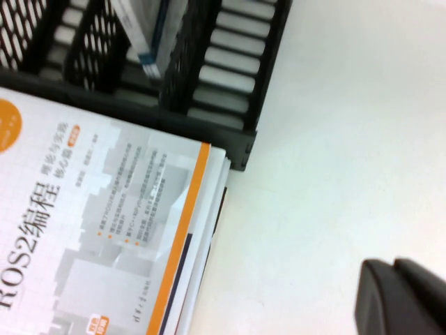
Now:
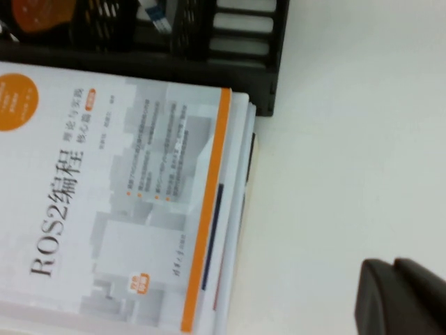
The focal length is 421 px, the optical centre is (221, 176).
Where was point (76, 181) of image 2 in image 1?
[49, 216]
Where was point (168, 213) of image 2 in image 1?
[136, 257]
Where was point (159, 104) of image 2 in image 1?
[140, 149]
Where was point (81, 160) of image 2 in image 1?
[56, 194]
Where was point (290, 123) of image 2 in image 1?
[260, 179]
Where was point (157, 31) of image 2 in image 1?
[145, 74]
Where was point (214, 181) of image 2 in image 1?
[184, 231]
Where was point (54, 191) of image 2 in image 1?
[25, 223]
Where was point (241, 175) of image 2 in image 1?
[209, 227]
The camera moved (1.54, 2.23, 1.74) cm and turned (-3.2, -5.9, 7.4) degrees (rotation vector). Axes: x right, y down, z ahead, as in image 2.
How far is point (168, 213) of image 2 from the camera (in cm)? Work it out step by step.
Match in image 1: (136, 257)
Lens distortion: small
Corrected for the turn = (136, 257) rotated by (3.2, 5.9, -7.4) degrees = (190, 239)
Disparity in y = 239 - 213 = 26 px
Pixels from centre = 239 - 176 = 63 px
Depth = (focal length * move down - pixels from centre * move ahead) / disparity = (421 * 2.23 - 63 * 1.74) / 26 = (938.83 - 109.62) / 26 = 829.21 / 26 = 31.9 cm
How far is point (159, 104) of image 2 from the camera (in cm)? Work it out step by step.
Match in image 1: (140, 149)
Lens distortion: small
Corrected for the turn = (140, 149) rotated by (3.2, 5.9, -7.4) degrees = (180, 134)
Disparity in y = 134 - 104 = 30 px
Pixels from centre = 134 - 176 = -42 px
Depth = (focal length * move down - pixels from centre * move ahead) / disparity = (421 * 2.23 - (-42) * 1.74) / 30 = (938.83 - (-73.08)) / 30 = 1011.91 / 30 = 33.7 cm
